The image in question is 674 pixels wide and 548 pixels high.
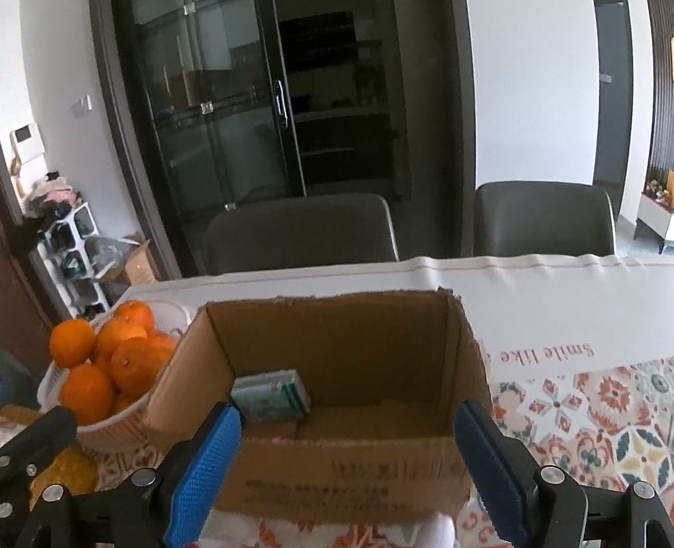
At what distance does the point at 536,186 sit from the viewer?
639 mm

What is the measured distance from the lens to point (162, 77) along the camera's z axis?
1.263 meters

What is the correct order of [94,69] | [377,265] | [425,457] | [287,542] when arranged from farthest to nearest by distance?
1. [94,69]
2. [377,265]
3. [287,542]
4. [425,457]

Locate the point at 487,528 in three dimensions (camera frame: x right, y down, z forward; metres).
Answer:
(0.133, 0.220, 0.224)

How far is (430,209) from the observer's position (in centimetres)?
164.8

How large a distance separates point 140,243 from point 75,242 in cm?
36.5

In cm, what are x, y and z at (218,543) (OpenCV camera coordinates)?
(-11.5, 24.9, 24.1)

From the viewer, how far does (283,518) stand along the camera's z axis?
0.834 ft

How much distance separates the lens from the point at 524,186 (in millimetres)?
642

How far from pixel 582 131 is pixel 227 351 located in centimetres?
156.9

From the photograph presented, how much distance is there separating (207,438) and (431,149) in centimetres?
160.8

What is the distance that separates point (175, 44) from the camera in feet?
3.867

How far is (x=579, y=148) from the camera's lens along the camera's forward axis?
1171mm

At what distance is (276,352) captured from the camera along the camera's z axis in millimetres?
334

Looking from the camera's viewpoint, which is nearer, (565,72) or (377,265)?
(377,265)

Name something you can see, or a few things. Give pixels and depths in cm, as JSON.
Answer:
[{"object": "open cardboard box", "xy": [340, 475], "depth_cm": 18.8}, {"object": "teal tissue pack", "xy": [273, 398], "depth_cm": 32.7}]

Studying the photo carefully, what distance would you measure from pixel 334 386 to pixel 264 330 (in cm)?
9.6

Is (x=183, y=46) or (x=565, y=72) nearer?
(x=565, y=72)
